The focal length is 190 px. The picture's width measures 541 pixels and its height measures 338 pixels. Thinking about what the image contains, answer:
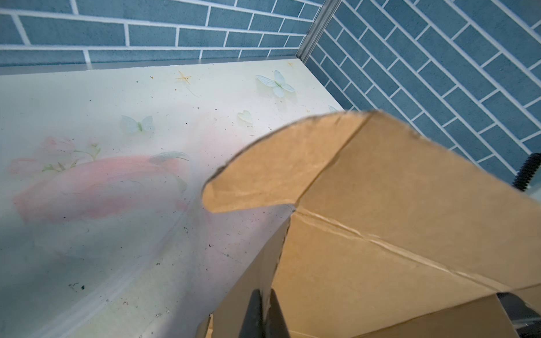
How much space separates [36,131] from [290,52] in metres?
0.689

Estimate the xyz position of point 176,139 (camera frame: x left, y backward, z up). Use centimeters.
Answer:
(15.3, -31.2, 4.4)

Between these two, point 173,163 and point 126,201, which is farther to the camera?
point 173,163

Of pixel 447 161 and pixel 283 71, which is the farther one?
pixel 283 71

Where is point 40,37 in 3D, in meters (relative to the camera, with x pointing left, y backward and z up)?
(0.321, -0.271, 0.171)

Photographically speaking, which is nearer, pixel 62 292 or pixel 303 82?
pixel 62 292

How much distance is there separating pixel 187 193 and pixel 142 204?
5.6 centimetres

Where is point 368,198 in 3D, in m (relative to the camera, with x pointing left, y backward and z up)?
(-0.038, -0.077, -0.011)

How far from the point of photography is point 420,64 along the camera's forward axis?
1.896 ft

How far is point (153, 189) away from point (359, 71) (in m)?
0.694

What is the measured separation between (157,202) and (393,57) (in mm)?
712

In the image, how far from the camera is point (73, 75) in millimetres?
286

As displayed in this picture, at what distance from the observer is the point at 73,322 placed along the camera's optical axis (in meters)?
0.158

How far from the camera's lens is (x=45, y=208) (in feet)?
0.631

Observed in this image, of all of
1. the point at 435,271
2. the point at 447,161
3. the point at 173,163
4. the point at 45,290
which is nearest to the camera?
the point at 447,161

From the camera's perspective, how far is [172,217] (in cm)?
24.5

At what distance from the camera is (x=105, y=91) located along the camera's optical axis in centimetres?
29.7

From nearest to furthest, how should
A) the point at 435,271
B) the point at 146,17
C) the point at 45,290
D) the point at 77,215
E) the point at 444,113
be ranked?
the point at 435,271, the point at 45,290, the point at 77,215, the point at 146,17, the point at 444,113

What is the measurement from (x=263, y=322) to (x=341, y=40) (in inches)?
31.17

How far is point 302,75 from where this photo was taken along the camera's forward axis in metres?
0.655

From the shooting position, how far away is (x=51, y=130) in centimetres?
23.4

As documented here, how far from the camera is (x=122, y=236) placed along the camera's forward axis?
0.210 metres

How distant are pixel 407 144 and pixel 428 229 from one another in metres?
0.056
